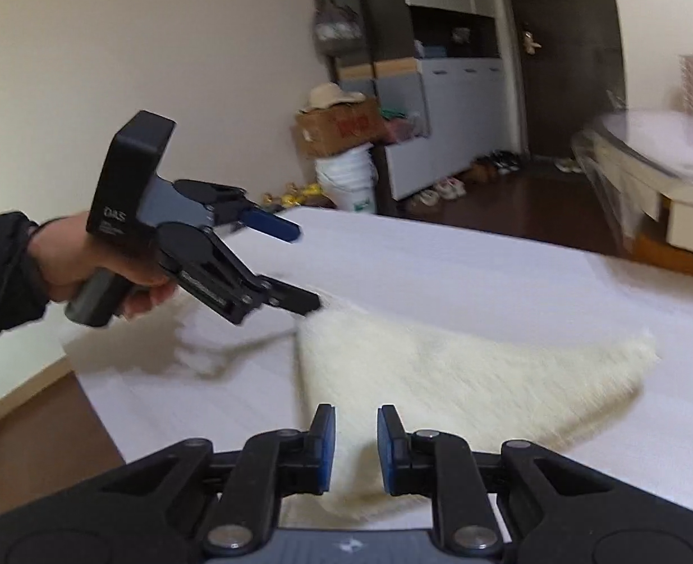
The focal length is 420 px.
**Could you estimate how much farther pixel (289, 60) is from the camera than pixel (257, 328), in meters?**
1.68

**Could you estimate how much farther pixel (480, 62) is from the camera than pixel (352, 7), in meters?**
0.47

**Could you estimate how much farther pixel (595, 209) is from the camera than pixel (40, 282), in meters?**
1.82

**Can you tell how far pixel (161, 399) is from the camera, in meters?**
0.26

